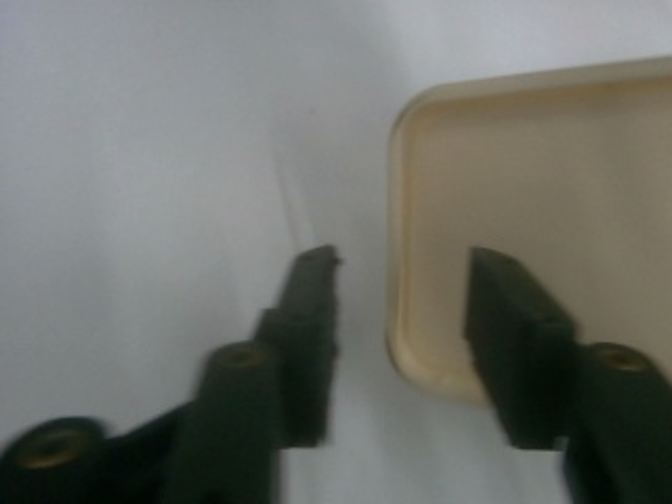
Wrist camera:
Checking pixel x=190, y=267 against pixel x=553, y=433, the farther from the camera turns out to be pixel x=190, y=267.
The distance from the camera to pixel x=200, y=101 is 18cm.
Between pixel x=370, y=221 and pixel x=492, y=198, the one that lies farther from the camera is pixel x=370, y=221.
